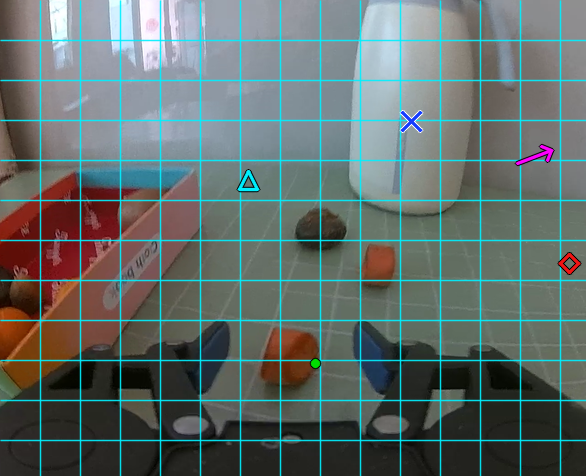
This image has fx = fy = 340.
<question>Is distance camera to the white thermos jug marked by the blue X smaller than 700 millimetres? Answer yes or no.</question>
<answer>Yes</answer>
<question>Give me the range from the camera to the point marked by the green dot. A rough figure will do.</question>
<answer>182 millimetres</answer>
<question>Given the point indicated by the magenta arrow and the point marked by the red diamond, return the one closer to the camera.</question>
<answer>The point marked by the red diamond</answer>
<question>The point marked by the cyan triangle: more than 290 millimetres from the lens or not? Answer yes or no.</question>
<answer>Yes</answer>
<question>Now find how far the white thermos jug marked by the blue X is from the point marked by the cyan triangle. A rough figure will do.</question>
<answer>217 millimetres</answer>
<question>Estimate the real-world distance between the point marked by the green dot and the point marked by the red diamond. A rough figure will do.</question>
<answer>278 millimetres</answer>
